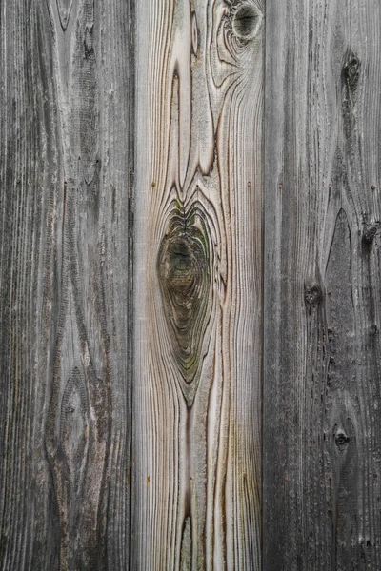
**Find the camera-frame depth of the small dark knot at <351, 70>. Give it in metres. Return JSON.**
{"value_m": 0.725}

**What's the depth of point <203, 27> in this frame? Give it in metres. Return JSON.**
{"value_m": 0.735}

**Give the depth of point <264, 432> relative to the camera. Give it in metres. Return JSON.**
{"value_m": 0.749}

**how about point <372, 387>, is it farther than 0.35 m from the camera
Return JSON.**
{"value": true}

